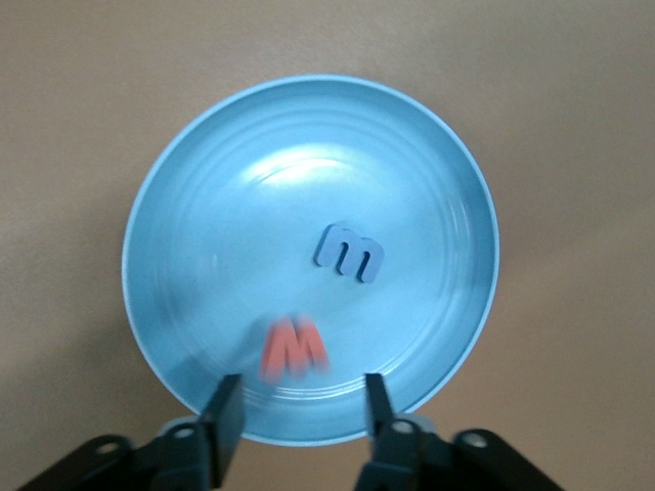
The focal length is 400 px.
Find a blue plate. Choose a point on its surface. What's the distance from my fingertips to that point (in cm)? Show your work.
Where the fingertips would meet: pixel (303, 391), depth ≈ 16.4 cm
Blue plate: pixel (297, 158), depth ≈ 20.8 cm
Ahead = object depth - fingertip depth = 20.8 - 16.4 = 4.4 cm
Right of the fingertips ≈ -0.6 cm
Down from the fingertips ≈ -10.7 cm
Distance = √(ahead² + right² + down²) = √(4.4² + (-0.6)² + (-10.7)²) = 11.6 cm
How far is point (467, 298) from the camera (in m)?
0.234
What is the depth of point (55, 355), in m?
0.210
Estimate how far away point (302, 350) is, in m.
0.229
